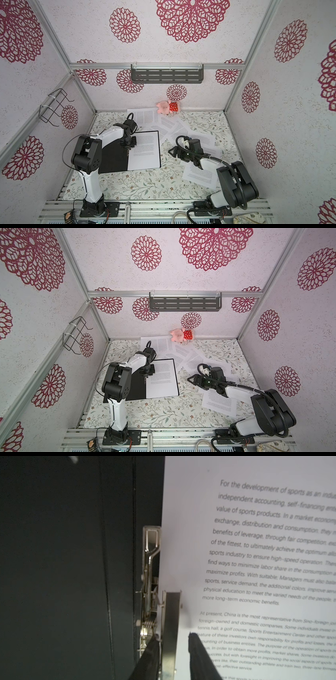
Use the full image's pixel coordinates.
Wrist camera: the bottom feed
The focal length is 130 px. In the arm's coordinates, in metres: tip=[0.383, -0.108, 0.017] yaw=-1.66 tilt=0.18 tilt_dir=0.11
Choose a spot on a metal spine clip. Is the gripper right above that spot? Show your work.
Metal spine clip: at (149, 571)
Where the gripper would land: (175, 642)
Gap right in the image ≈ -0.018 m
Gap up in the image ≈ 0.047 m
Image right, in the arm's axes = (cos(yaw), sin(yaw)) = (cos(-1.66), sin(-1.66)) = (-0.089, -0.996)
Image up, in the arm's axes = (-sin(yaw), cos(yaw)) = (0.996, -0.089)
Move = gap right × image right + gap up × image up = -0.018 × (-0.089, -0.996) + 0.047 × (0.996, -0.089) = (0.048, 0.014) m
Target = tip + move = (0.383, -0.108) + (0.048, 0.014) = (0.431, -0.094) m
Length of the move = √(0.048² + 0.014²) = 0.050 m
Lined up (within 0.02 m)? 0.050 ≥ 0.02, so no
